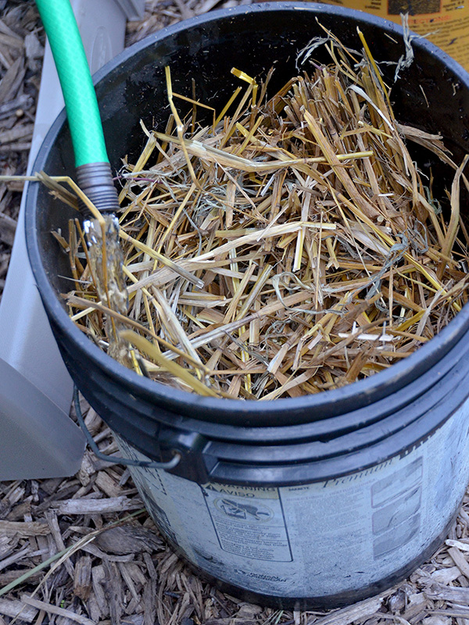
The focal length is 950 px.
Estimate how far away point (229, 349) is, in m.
0.66
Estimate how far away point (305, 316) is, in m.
0.67
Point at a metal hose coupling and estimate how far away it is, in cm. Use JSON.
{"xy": [98, 187], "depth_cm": 65.8}
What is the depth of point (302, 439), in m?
0.54
